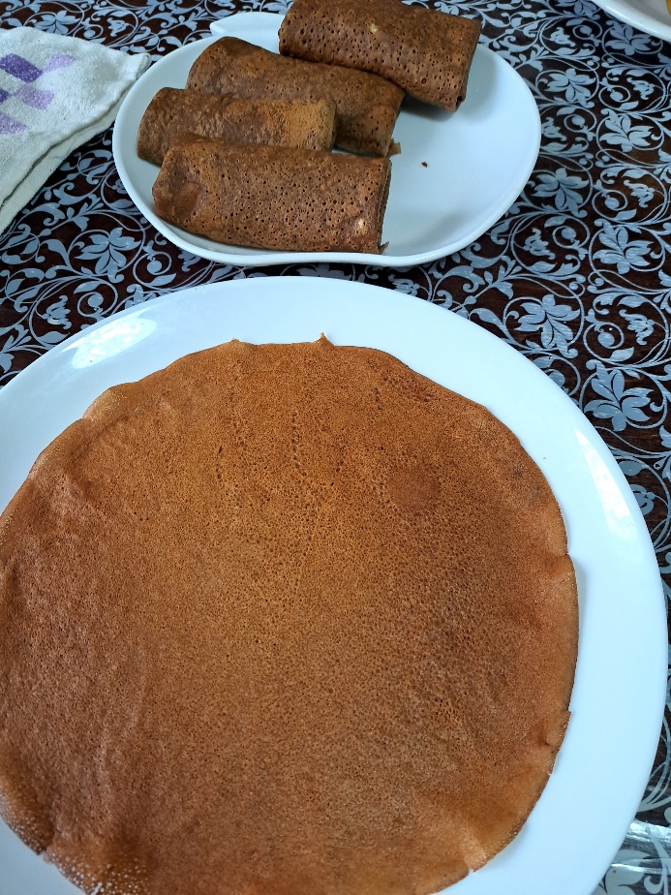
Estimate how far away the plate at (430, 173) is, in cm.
35.1
